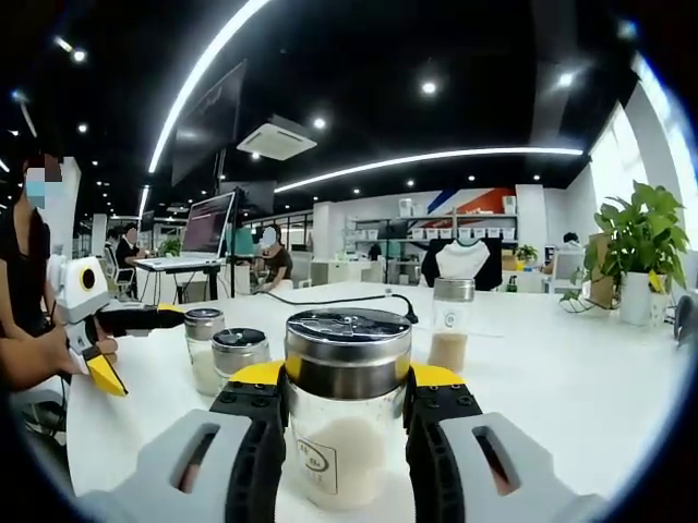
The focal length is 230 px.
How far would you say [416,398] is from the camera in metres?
0.072

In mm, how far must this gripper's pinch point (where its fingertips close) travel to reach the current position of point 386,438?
54

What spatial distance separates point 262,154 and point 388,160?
84.92 inches

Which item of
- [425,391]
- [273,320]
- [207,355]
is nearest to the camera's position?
[425,391]

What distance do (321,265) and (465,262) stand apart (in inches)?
110.16

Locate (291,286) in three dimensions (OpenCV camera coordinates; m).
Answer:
(-0.562, 0.250, 2.293)

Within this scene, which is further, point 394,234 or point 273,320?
point 394,234

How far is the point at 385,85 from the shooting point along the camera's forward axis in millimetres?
2138

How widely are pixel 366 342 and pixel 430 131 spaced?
3.900 m

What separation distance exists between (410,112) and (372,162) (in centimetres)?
142.1

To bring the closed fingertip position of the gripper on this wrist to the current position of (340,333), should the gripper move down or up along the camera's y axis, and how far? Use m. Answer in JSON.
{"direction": "up", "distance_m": 0.028}

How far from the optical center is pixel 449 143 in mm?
3357

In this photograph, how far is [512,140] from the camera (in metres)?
2.747

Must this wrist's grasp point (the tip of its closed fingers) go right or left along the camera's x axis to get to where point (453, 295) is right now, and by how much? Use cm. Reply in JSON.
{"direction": "right", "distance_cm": 11.2}

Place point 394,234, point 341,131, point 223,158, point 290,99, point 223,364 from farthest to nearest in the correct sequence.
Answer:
point 394,234
point 341,131
point 290,99
point 223,158
point 223,364

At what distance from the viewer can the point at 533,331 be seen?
34.0 centimetres

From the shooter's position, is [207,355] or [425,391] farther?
[207,355]

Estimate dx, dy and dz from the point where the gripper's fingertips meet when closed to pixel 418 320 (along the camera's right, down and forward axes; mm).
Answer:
(140, 71, 334)

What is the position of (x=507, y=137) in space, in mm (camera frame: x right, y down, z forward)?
(2676, -2063, 2721)

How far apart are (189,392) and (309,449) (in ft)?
0.607

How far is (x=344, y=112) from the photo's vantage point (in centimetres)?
277.5

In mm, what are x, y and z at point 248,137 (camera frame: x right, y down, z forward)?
(-1374, -1721, 2656)

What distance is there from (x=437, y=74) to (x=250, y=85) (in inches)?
86.64

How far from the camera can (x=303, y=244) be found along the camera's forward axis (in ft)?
19.471

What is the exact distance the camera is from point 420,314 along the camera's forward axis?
548 mm

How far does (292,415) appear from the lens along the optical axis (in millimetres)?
87

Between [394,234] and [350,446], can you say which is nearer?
[350,446]
